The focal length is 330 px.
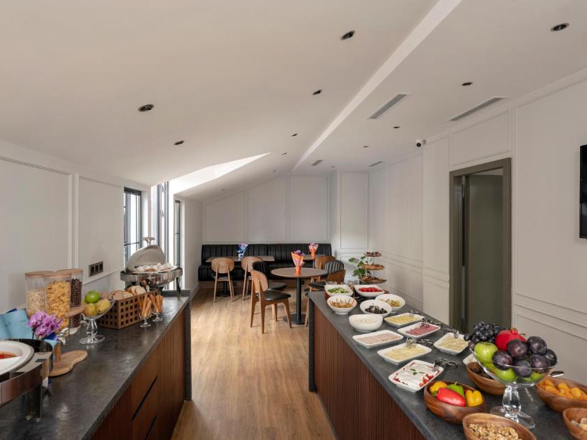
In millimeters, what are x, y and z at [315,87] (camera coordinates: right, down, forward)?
(185, -1170, 2968)

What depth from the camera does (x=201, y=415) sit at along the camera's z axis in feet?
9.53

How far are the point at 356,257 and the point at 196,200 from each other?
4.09 m

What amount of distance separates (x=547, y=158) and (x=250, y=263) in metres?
5.07

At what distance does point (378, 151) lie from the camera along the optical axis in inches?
236

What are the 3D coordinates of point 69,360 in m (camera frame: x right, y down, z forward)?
(-1.12, 0.70, 1.60)

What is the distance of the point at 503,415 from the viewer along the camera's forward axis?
1317mm

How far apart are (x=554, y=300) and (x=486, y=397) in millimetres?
2175

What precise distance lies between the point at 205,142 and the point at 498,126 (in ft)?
10.3

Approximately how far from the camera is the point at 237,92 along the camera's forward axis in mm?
2478

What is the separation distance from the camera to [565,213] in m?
2.99

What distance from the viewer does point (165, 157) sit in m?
3.48

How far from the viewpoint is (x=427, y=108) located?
11.8 ft

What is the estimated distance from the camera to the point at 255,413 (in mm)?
2967

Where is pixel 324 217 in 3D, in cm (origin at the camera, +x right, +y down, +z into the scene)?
(85, -7, 934)

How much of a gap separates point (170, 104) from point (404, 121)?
2.89m

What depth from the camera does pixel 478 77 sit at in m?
2.83

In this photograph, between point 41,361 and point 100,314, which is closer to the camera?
point 41,361

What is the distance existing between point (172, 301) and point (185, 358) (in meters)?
0.64

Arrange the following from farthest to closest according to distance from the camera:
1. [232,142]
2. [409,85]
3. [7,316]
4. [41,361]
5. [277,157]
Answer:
[277,157], [232,142], [409,85], [7,316], [41,361]

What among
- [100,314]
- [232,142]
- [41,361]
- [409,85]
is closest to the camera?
[41,361]

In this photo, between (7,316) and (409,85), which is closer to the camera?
(7,316)
